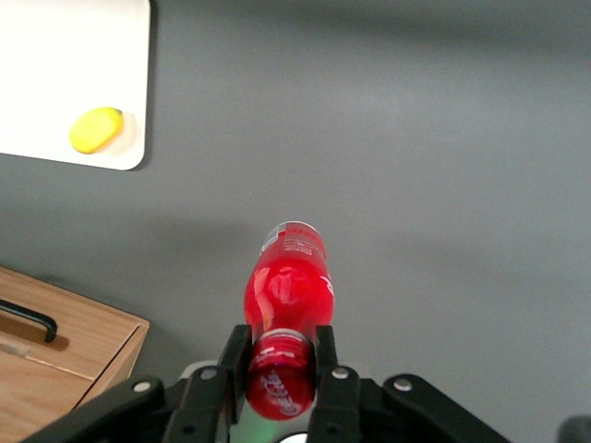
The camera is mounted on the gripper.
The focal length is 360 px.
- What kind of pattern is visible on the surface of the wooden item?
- Wood grain
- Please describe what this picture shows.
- A robotic gripper is positioned around a red bottle above a grey surface, with a pale board holding a yellow object and a wooden piece with a black handle nearby.
- What is the distance between the camera and the surface at (185, 424)? In m, please.
- I'd estimate 0.082 meters.
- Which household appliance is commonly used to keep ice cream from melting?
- A freezer
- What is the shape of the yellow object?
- A rounded oval
- how far away is the surface at (528, 101) from the camera in this shot
In m, please.
- 0.561 meters or so.
